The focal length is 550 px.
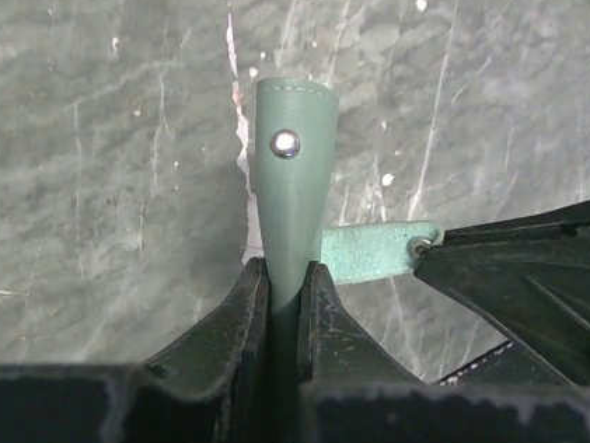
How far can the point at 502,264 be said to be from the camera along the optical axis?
17.7 centimetres

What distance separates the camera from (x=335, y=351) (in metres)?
0.09

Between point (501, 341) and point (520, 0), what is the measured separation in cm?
22.6

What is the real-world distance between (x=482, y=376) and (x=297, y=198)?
0.200 ft

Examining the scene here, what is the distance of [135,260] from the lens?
218 mm

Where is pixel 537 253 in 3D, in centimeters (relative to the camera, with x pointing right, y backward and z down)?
(7.6, -16.9, 1.0)

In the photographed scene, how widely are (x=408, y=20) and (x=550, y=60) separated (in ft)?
0.46

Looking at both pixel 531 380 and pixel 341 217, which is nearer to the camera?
pixel 341 217

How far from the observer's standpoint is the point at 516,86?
13.59 inches

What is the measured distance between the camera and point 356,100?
27.0cm

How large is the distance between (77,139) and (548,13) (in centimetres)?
31.2

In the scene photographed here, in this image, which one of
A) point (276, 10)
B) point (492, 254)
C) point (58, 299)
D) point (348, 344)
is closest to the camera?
point (348, 344)

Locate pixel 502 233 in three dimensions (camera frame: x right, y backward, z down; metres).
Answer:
(0.070, -0.183, 0.004)

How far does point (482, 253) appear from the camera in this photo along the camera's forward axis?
17.9cm

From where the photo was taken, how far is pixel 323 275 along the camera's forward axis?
134mm

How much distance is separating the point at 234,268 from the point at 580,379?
142 millimetres

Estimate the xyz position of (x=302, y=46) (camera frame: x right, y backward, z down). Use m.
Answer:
(0.003, -0.247, -0.079)

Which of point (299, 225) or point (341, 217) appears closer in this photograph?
point (299, 225)

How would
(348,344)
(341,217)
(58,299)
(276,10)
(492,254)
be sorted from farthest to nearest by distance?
1. (341,217)
2. (276,10)
3. (58,299)
4. (492,254)
5. (348,344)

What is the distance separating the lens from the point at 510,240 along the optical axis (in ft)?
0.59

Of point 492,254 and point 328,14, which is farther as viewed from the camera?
point 328,14

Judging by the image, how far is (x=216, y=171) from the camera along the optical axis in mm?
232
